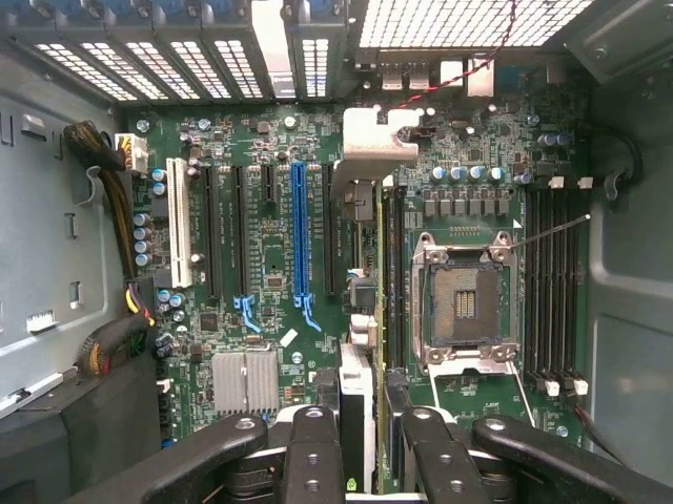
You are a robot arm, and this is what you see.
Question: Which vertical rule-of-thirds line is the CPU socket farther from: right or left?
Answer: Left

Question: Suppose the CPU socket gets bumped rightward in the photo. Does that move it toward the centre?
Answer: No

